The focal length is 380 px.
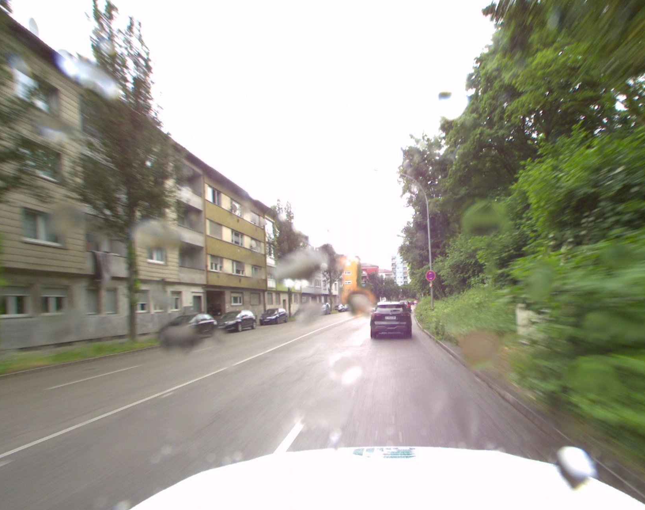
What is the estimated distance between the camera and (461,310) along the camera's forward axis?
16.5 meters

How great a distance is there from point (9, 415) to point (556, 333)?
803 cm

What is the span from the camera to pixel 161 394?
724cm

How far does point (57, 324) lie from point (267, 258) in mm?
29157

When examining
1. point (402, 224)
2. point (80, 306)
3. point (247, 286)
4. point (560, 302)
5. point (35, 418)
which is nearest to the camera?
point (560, 302)

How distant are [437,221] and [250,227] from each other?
19787mm

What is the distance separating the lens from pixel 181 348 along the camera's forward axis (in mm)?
16445

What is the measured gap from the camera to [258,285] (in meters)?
44.1

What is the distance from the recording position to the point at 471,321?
12773 mm

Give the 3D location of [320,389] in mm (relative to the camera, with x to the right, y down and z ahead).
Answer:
(-12, 2452, 6946)

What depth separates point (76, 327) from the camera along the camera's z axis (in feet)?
66.5

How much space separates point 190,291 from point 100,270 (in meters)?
9.70

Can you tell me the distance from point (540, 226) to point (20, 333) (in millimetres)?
20719

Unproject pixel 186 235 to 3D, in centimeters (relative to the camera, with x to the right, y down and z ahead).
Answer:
(-974, -124, 3076)

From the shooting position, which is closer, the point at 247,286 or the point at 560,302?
the point at 560,302

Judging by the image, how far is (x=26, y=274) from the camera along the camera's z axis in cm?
1811

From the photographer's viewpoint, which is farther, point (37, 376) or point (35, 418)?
point (37, 376)

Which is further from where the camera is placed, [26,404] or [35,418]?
[26,404]

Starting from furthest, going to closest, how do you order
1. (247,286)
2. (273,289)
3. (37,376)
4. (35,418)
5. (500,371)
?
(273,289)
(247,286)
(37,376)
(500,371)
(35,418)

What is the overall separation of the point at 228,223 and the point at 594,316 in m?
36.1

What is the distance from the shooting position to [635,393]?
297cm

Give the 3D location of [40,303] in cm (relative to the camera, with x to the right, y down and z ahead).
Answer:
(-1202, 223, 1861)

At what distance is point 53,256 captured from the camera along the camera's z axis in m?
19.2
